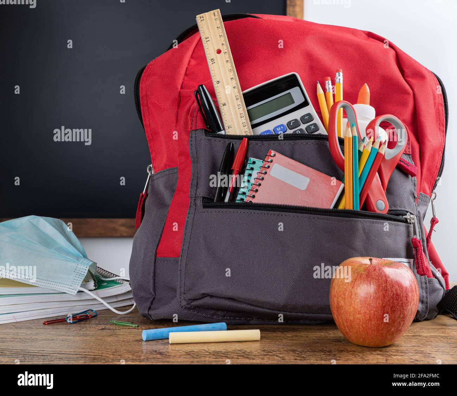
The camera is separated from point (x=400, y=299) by 57 centimeters.
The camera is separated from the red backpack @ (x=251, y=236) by 63 centimeters.
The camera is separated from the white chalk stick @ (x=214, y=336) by 59 centimeters.
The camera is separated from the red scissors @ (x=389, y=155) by 68 centimeters.
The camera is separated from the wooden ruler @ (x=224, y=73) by 69 centimeters.
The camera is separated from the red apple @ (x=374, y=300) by 57 centimeters.
